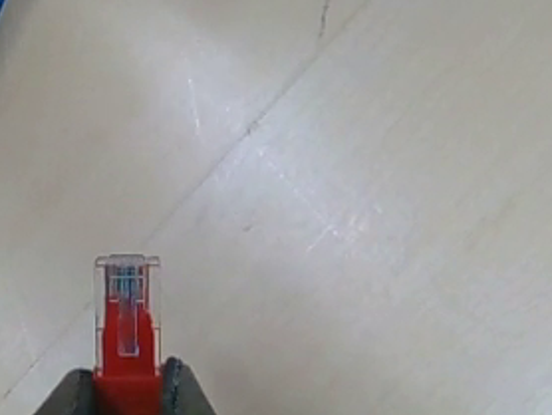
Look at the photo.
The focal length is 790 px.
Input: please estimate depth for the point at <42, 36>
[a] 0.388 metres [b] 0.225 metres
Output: b
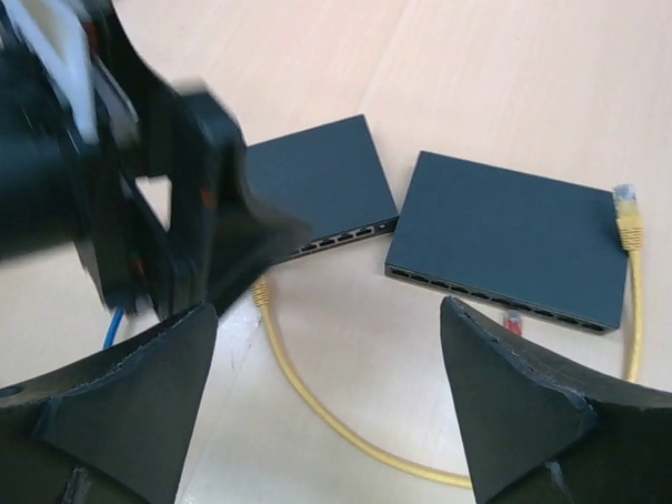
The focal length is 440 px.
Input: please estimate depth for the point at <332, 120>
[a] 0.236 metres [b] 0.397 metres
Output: b
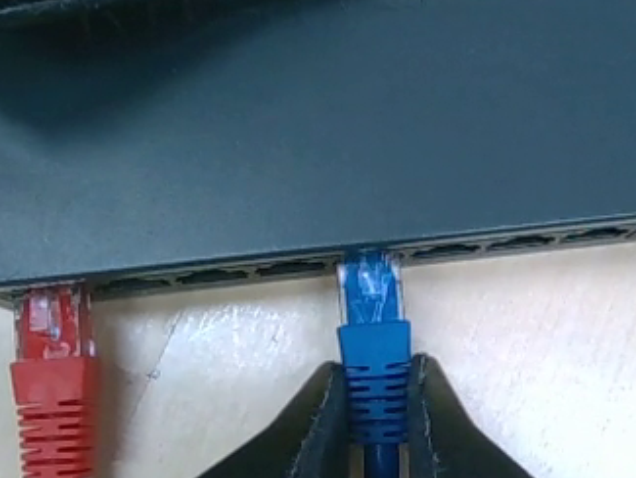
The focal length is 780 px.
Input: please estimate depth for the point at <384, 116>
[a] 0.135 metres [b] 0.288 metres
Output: a
